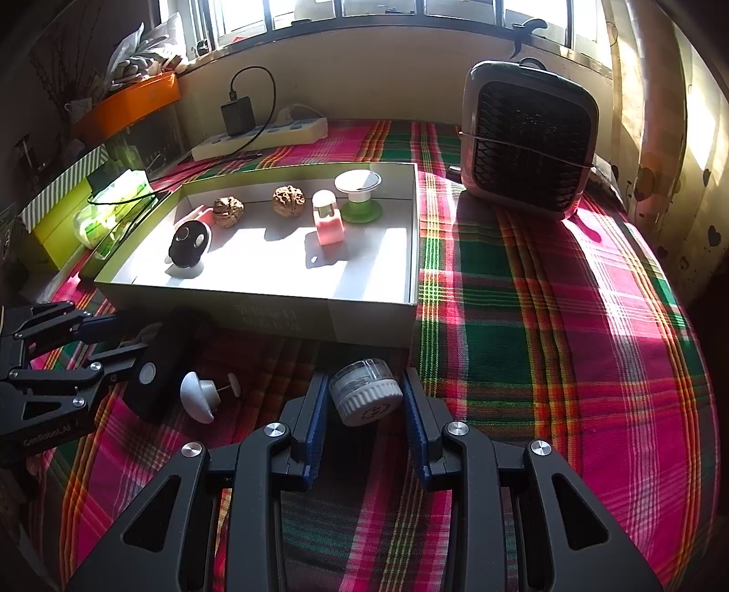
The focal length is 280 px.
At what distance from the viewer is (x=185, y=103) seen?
0.413m

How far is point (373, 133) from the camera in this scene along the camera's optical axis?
0.383 meters

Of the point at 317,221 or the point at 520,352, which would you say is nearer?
the point at 520,352

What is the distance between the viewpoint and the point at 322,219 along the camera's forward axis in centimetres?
18.3

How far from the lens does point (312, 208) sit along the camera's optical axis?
0.229 m

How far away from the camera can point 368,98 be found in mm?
411

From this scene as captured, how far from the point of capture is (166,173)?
40.2 centimetres

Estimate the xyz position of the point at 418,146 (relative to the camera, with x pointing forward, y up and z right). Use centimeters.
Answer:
(33.3, 21.6, 7.7)

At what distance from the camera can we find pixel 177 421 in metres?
0.119

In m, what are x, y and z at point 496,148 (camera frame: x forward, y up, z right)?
(0.180, 0.125, 0.107)

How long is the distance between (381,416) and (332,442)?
2.6 centimetres

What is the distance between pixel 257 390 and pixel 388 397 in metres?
0.071

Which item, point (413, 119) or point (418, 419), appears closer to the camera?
point (418, 419)

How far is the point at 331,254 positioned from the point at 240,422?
12.2 centimetres

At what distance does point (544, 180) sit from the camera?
0.579ft

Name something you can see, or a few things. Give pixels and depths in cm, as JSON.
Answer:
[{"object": "grey fan heater", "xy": [528, 136], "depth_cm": 15.9}, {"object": "ribbed white cap", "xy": [364, 396], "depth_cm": 9.9}, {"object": "white-and-green stand", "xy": [358, 191], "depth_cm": 18.4}]

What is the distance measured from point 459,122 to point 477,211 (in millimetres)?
328

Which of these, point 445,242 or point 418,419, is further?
point 445,242
